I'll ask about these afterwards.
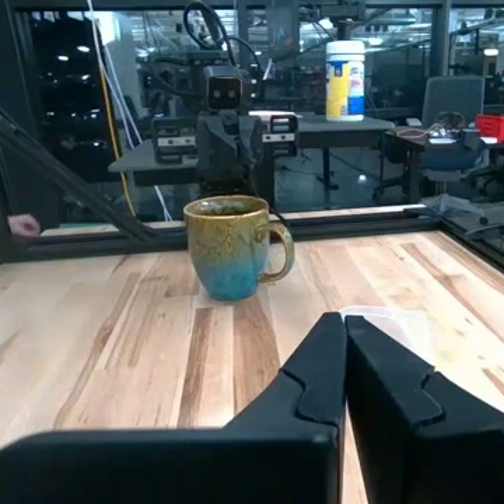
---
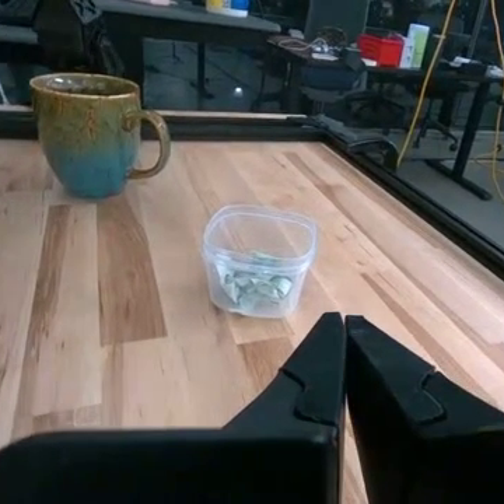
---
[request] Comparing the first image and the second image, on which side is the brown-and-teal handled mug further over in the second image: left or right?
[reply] left
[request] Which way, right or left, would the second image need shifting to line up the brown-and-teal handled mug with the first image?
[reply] right
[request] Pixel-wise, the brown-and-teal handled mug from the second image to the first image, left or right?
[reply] right
